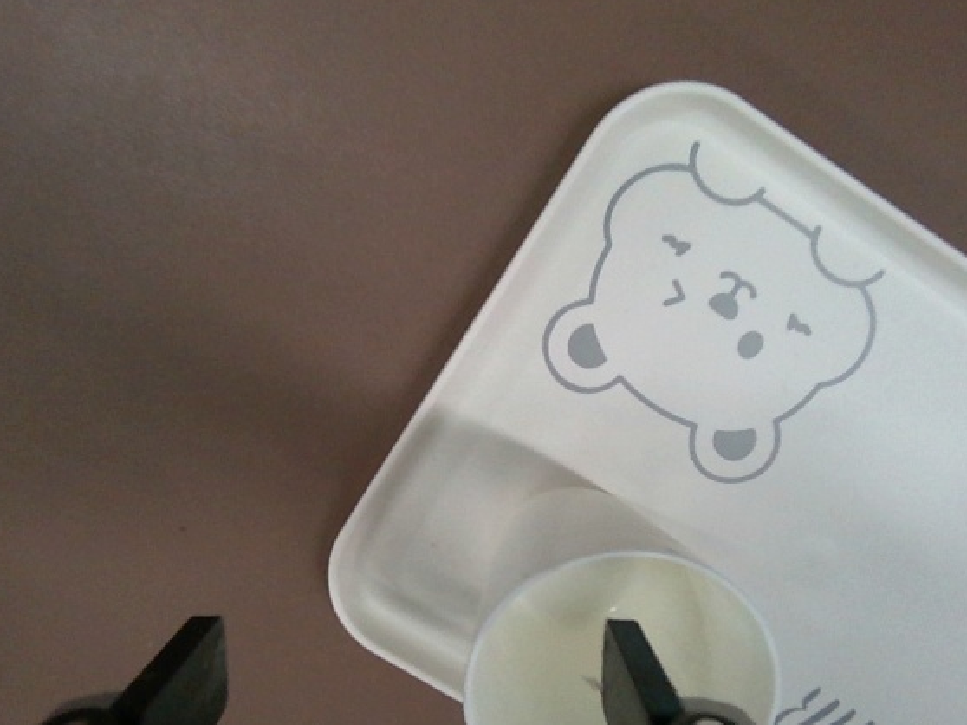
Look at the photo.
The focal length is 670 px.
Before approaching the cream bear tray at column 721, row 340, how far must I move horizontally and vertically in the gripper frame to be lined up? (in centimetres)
Right by 10.1 centimetres and up by 7.8 centimetres
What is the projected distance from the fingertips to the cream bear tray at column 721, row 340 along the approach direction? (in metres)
0.073 metres
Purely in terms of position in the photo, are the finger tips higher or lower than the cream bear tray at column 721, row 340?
Lower
